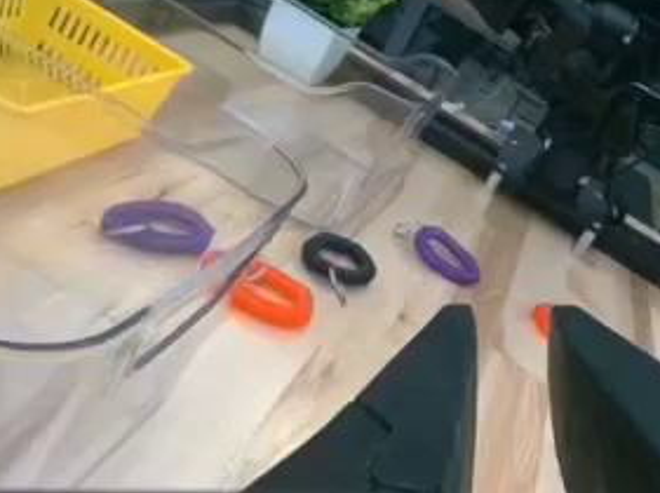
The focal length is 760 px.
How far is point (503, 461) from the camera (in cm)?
40.1
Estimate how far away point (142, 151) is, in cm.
47.7
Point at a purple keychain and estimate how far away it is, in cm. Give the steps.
Location: (137, 219)
Edge pixels: (101, 221), (211, 231)
Size in the image = sqrt((211 - 101)^2 + (231 - 221)^2) = 110 px
Actual size: about 6.0 cm
Depth = focal length * actual size / size in the image = 760 * 6.0 / 110 = 41.5 cm
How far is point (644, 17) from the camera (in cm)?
67.3
